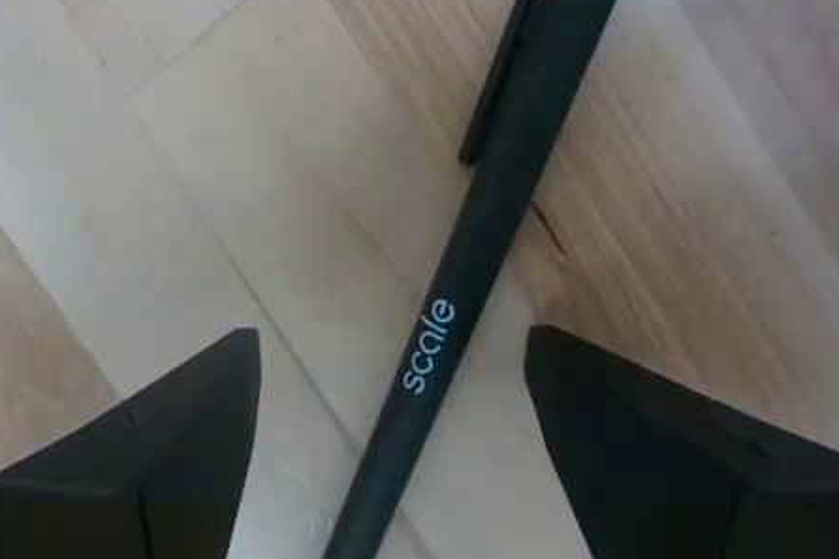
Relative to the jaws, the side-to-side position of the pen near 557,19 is 2.2cm to the right.
